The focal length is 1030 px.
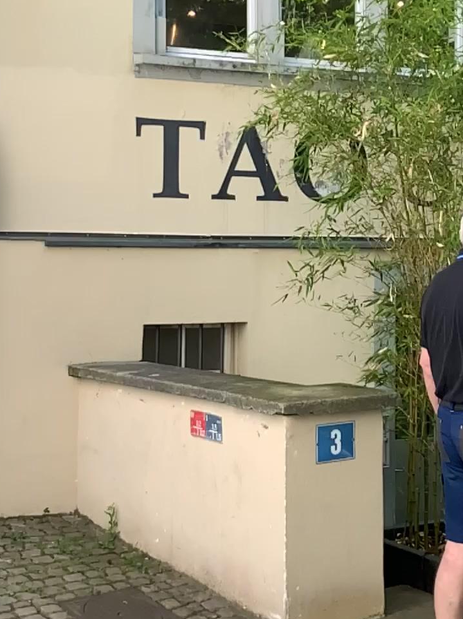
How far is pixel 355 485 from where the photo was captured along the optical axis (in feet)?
14.7

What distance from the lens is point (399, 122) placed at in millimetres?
4827

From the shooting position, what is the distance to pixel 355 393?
452 cm

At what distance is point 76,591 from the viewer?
4741mm

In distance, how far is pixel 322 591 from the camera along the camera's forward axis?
439cm

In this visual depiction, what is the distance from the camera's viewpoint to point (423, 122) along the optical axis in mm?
4741

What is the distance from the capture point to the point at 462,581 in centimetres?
365
